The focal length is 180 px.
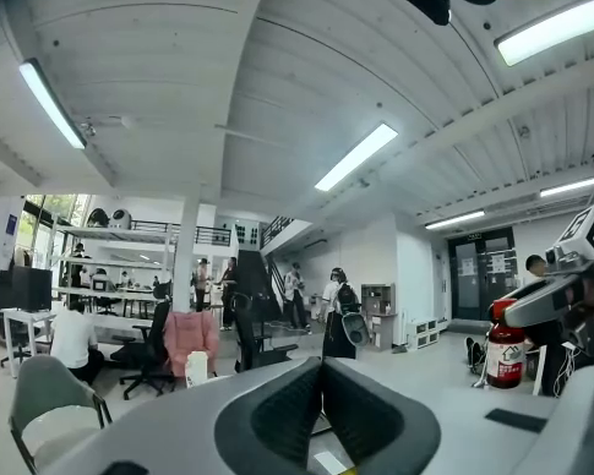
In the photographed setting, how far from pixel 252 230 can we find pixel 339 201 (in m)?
3.75

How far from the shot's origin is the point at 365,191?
286.1cm

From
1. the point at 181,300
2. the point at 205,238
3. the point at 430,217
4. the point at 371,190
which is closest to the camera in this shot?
the point at 181,300

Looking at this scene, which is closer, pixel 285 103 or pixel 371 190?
pixel 285 103

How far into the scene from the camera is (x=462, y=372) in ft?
4.99

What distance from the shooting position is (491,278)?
125.06 inches

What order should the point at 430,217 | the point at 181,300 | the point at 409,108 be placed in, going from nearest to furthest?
the point at 409,108 → the point at 181,300 → the point at 430,217

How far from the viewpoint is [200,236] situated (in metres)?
6.74

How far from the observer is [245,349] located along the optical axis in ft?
4.92

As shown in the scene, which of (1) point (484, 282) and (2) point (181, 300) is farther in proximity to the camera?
(1) point (484, 282)

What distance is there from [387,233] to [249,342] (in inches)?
130.66

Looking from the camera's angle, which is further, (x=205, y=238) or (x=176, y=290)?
(x=205, y=238)

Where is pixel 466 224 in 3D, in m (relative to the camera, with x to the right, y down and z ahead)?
(4.101, -0.465, 3.520)

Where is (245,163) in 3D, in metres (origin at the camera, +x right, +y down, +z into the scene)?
(-0.718, -1.034, 2.534)

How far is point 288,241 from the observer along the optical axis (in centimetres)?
488.0

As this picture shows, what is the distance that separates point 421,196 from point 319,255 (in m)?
3.34

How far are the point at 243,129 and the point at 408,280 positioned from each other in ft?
12.43

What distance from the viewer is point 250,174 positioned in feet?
9.17

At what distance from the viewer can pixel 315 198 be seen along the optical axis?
3.46 metres

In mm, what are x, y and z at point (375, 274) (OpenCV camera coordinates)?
(1694, 788, 3723)

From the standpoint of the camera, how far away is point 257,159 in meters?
2.46

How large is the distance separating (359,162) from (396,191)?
5.102 ft

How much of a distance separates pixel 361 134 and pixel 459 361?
357.9 centimetres
